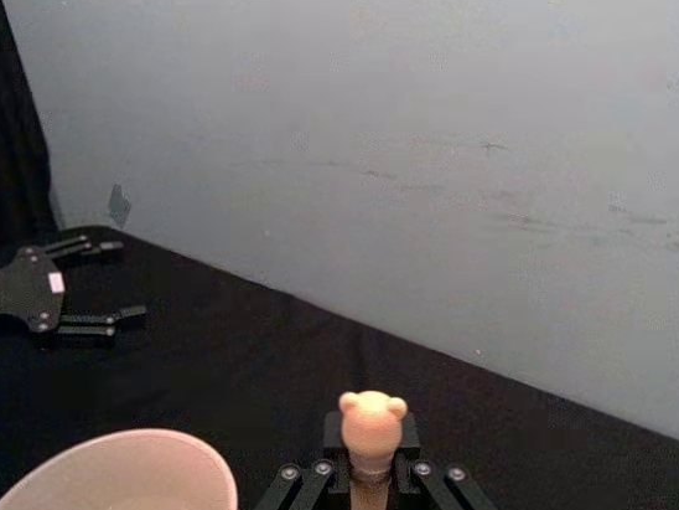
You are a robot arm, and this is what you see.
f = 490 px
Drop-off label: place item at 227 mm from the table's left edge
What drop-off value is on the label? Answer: 227 mm
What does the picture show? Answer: A robot gripper holds a pale bear-topped object near a round-rimmed container, with a second gripper at the left and a grey wall behind.
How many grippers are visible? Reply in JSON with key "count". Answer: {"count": 2}
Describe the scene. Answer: A black gripper at the bottom edge holds a pale object topped with a bear-shaped head, next to a pale, round-rimmed container. Another black gripper lies to the left over a black cloth surface. A plain grey wall with some scuff marks fills the background.
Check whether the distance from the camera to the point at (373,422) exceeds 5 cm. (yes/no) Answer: yes
